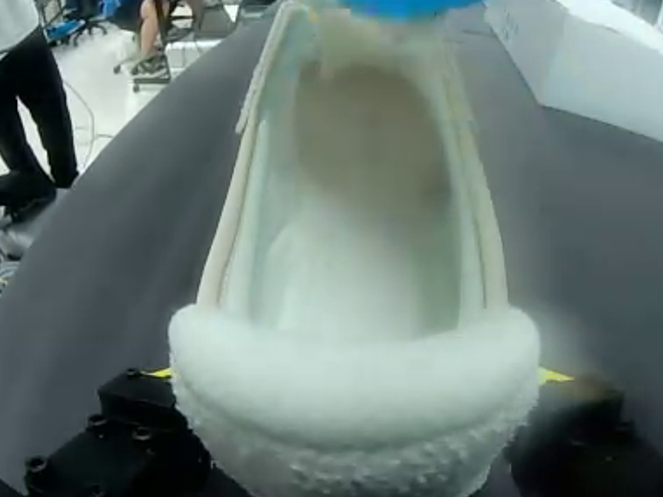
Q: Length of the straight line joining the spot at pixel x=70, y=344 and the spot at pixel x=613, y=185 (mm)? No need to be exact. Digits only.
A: 369
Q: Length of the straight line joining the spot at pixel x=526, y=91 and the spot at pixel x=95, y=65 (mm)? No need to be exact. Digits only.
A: 3295
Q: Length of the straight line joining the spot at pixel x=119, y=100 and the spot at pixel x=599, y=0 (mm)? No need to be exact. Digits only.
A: 2381
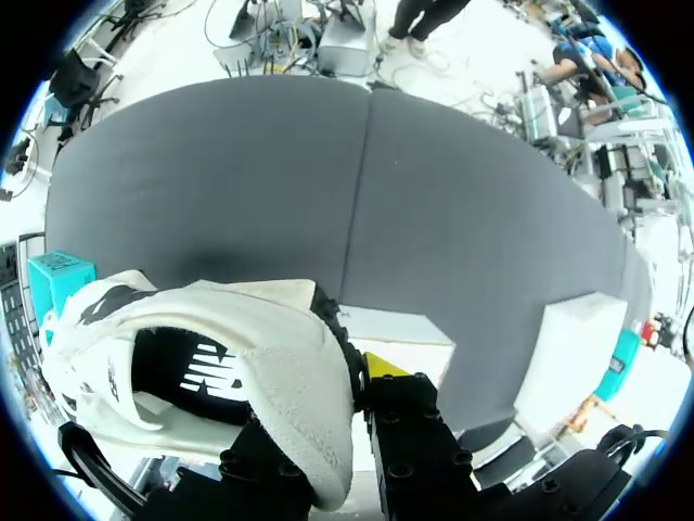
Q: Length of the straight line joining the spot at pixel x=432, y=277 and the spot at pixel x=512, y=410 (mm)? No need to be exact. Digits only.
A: 527
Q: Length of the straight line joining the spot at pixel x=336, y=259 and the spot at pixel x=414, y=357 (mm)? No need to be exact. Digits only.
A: 171
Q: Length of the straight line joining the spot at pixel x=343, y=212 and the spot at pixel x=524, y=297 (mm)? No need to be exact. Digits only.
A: 401
